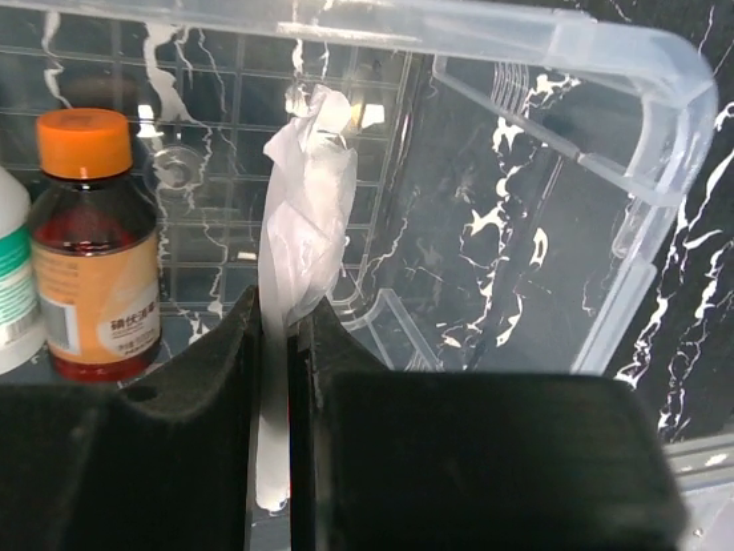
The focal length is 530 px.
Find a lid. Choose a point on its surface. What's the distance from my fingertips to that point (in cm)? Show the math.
Where the fingertips would meet: pixel (280, 295), depth ≈ 14.9 cm
Lid: pixel (85, 144), depth ≈ 16.5 cm
Forward = object depth - fingertip depth = 16.5 - 14.9 = 1.6 cm
Right of the fingertips ≈ -6.3 cm
Down from the fingertips ≈ -4.6 cm
Distance = √(forward² + right² + down²) = √(1.6² + (-6.3)² + (-4.6)²) = 8.0 cm
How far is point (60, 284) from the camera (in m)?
0.179
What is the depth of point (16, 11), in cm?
17.4
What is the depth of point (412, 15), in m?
0.083
